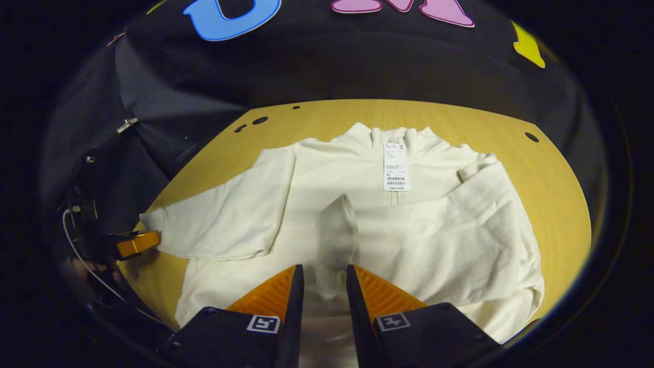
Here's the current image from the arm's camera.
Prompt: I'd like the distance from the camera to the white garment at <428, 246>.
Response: About 175 mm.

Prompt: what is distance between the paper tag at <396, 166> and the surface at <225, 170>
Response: About 340 mm.

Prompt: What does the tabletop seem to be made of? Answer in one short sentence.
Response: It seems to be made of light-coloured wood.

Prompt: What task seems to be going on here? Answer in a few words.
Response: Folding a piece of clothing

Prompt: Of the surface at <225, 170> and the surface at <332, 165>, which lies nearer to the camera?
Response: The surface at <332, 165>.

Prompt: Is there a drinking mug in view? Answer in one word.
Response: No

